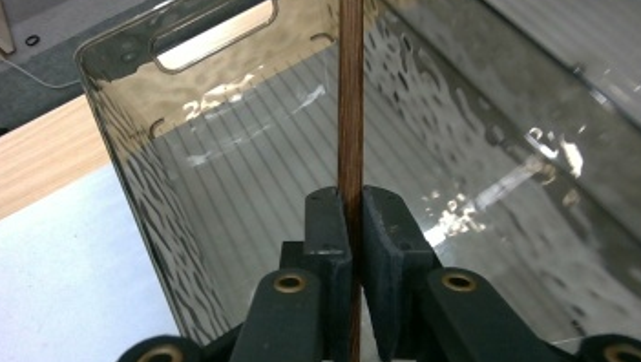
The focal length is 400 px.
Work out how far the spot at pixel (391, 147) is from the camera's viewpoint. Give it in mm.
246 mm
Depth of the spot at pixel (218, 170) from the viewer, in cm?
25.5 cm
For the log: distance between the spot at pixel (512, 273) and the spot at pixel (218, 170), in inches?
7.1 in
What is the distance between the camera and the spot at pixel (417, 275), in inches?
2.8 in
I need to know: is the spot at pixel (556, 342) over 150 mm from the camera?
yes
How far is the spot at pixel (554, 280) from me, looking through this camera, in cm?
19.5 cm
